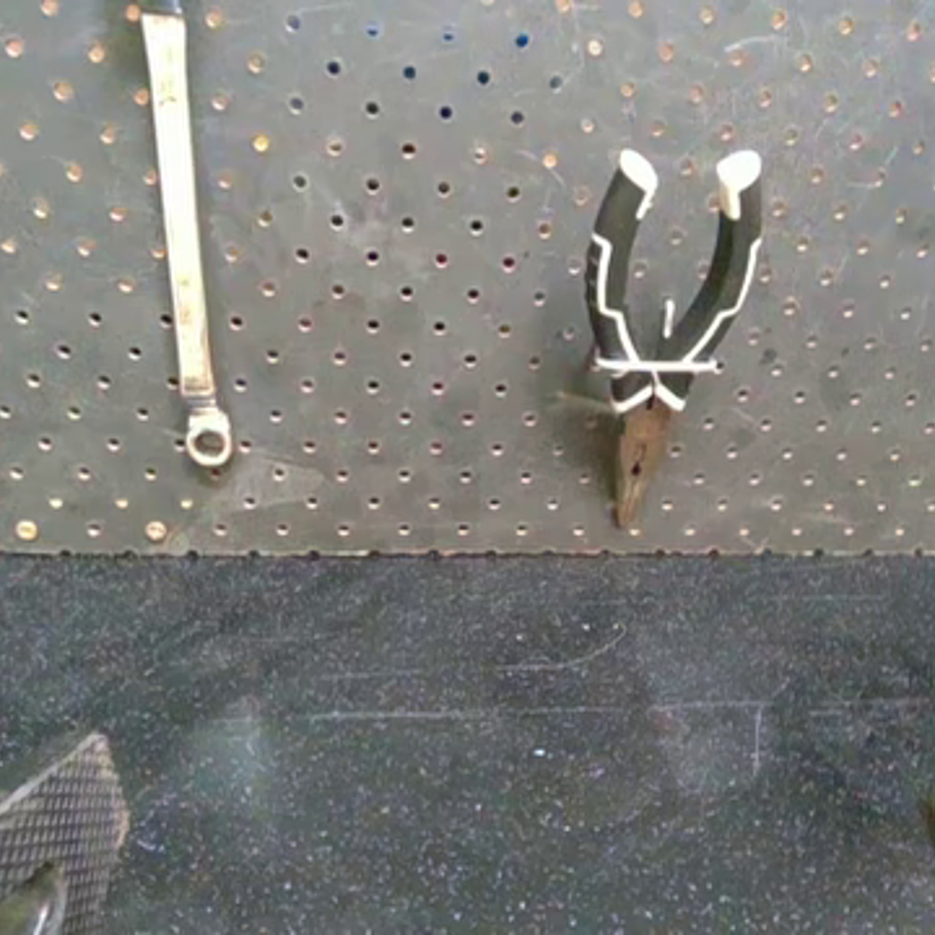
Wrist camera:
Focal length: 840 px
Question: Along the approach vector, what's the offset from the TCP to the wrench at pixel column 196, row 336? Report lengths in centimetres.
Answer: 23.3 cm.

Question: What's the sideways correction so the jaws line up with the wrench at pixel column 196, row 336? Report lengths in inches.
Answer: Left: 5.3 in.

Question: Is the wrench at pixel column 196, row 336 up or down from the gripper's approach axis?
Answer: Down.

